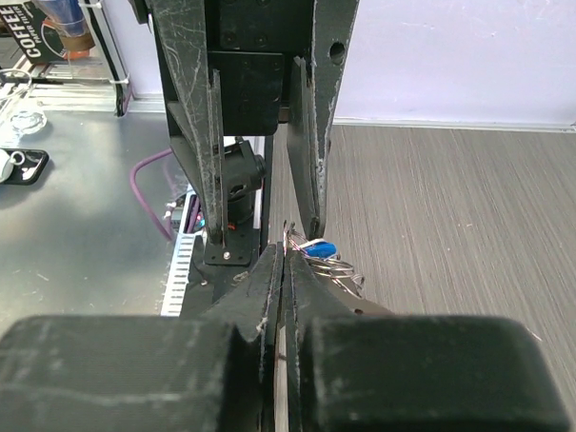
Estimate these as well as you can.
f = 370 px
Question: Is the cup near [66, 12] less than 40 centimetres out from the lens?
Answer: no

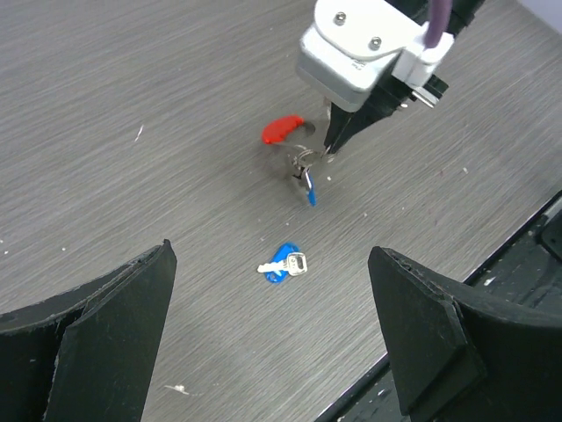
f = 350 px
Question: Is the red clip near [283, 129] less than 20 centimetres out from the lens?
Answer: no

